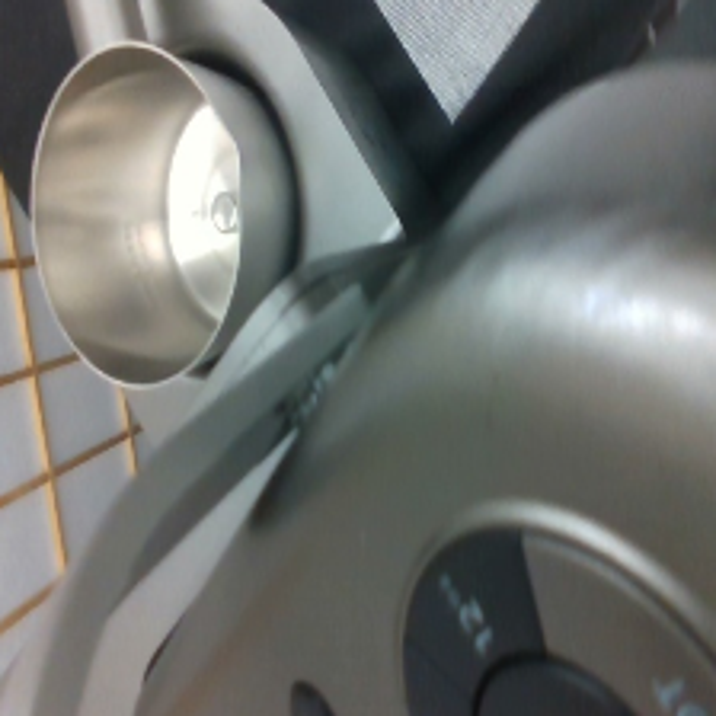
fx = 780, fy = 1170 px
[request] In three-dimensional space, how far apart are the surface at <391, 132> and the surface at <286, 167>?
[reply] 4.5 inches
[request] From where this photo was taken, how far away is the surface at <81, 535>?
[reply] 30.6 inches
[request] Okay, how far behind the surface at <55, 199> does the surface at <391, 132> sit?
[reply] 4.4 inches
[request] I'd like the distance from the camera to the surface at <39, 71>.
[reply] 21.0 inches
[request] I'd like the distance from the camera to the surface at <266, 36>.
[reply] 13.5 inches
[request] how far away is the surface at <286, 167> from the camera in this shot
[reply] 13.5 inches
[request] How far off is the surface at <151, 244> from whoever took this picture?
[reply] 15.2 inches
